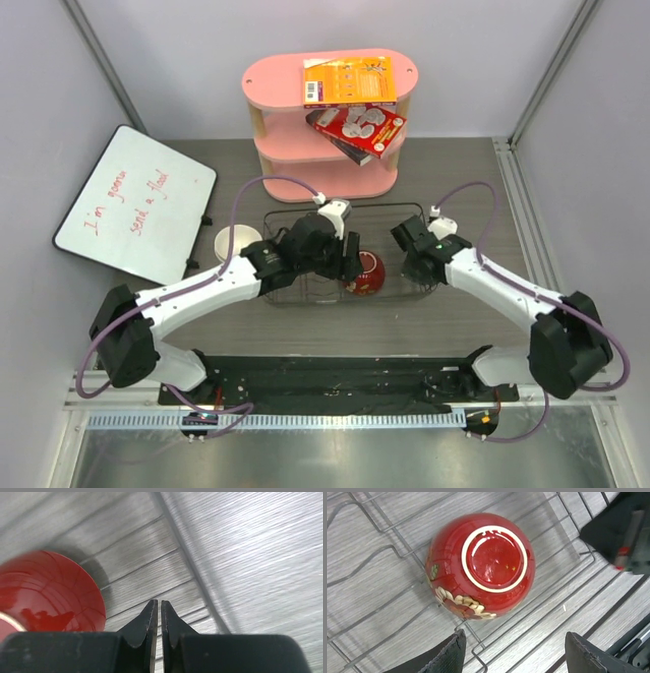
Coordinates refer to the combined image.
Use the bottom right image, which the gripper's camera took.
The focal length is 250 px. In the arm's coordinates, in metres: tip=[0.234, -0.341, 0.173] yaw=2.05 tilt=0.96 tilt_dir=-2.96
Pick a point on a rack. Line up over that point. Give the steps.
Rack: at (529, 494)
Where the gripper would land: (469, 625)
Gap right in the picture ≈ 0.075 m
Gap up in the picture ≈ 0.170 m
Picture right, in the arm's axes = (cos(yaw), sin(yaw)) = (cos(2.05), sin(2.05)) = (-0.461, 0.887)
Picture up, in the arm's axes = (-sin(yaw), cos(yaw)) = (-0.887, -0.461)
Move = gap right · picture right + gap up · picture up = 0.075 · (-0.461, 0.887) + 0.170 · (-0.887, -0.461) = (-0.185, -0.012) m
Target = tip + move = (0.234, -0.341) + (-0.185, -0.012) = (0.049, -0.353) m
Distance to move = √((-0.185)² + (-0.012)²) = 0.185 m
Already lined up (within 0.02 m)? 0.185 ≥ 0.02, so no
